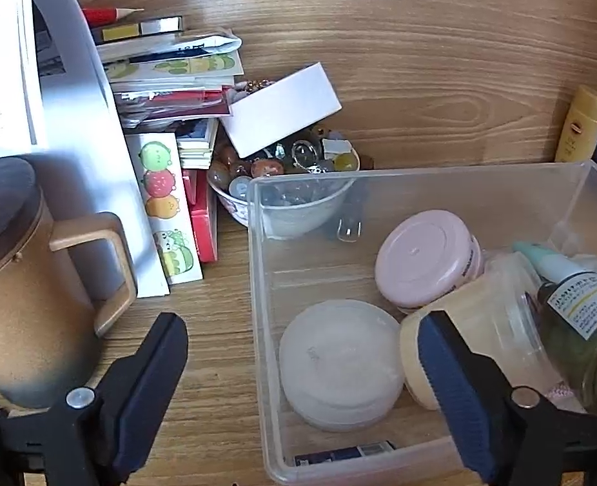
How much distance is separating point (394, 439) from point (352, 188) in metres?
0.144

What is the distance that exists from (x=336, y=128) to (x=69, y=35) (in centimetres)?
23.9

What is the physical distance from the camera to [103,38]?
19.8 cm

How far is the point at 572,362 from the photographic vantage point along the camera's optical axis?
10.1 cm

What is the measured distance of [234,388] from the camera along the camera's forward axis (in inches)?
8.02

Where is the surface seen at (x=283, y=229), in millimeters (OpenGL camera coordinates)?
(-9, 9, -255)

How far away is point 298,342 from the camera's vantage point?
18.9 cm

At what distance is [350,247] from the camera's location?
0.906ft

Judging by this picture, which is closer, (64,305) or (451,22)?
(64,305)

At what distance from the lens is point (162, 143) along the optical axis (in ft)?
0.638

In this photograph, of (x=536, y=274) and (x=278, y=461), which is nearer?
(x=278, y=461)

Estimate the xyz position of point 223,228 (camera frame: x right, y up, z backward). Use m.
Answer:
(-0.058, 0.011, -0.301)

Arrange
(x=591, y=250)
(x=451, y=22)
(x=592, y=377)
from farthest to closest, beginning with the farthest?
(x=451, y=22) → (x=591, y=250) → (x=592, y=377)

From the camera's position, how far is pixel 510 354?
133 mm

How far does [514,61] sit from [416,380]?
30.8cm

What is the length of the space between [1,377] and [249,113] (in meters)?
0.209

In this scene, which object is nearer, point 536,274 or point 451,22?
point 536,274

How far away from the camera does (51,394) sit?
0.574 feet

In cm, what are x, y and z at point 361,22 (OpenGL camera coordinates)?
(4.8, 16.9, -26.9)

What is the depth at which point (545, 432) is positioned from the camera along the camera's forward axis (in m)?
0.062

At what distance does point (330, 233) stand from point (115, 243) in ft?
0.478

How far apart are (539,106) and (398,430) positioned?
0.349 m

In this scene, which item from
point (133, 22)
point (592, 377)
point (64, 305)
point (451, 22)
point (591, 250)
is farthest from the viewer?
point (451, 22)
